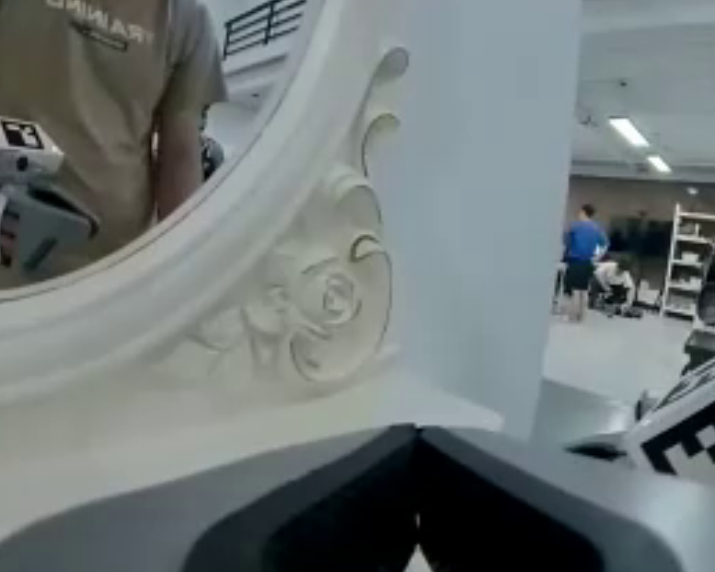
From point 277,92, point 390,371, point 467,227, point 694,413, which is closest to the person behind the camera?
point 694,413

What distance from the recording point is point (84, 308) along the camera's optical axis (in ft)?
0.738

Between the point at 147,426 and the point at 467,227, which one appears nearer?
the point at 147,426

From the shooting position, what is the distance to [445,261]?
1.716ft

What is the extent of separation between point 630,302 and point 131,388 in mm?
5928

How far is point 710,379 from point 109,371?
12.90 inches

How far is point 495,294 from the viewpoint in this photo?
0.645 metres

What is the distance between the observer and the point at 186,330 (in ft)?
0.911

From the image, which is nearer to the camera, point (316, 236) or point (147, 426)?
point (147, 426)

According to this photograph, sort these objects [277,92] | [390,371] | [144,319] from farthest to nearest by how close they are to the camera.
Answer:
[390,371] → [277,92] → [144,319]

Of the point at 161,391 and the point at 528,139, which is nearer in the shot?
the point at 161,391

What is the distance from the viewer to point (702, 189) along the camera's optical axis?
4292mm

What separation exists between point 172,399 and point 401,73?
12.84 inches

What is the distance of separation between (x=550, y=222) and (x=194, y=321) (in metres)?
0.721

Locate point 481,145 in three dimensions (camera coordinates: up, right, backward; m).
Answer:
(0.192, 0.168, -0.528)

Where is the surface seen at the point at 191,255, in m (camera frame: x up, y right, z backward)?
(0.018, -0.105, -0.260)

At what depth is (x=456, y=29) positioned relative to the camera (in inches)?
17.16

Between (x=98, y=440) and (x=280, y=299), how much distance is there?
0.526ft

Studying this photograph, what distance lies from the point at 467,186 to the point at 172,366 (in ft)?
1.343

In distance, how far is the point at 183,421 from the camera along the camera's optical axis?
295 mm

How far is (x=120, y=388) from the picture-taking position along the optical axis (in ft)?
0.849

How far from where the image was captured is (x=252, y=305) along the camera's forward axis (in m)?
0.314

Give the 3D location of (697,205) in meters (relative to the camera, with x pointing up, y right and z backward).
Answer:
(0.946, 4.467, -4.357)
